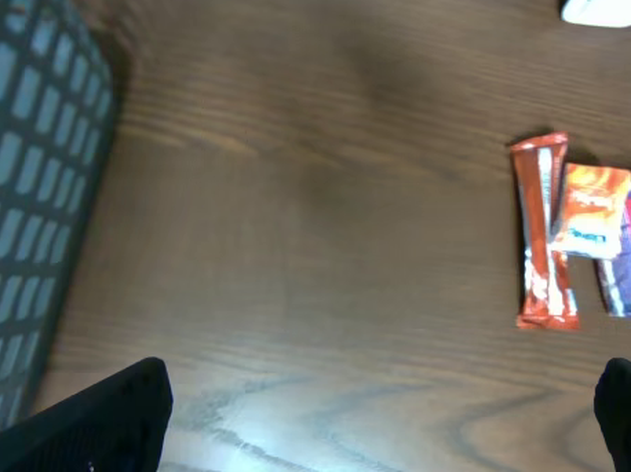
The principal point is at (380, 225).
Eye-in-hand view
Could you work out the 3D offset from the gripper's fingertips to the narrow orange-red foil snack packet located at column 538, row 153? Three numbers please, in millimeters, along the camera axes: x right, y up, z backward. (143, 99, -310)
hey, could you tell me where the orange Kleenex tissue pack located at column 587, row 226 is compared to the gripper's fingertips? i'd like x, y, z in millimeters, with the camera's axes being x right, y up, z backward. (167, 33, -262)
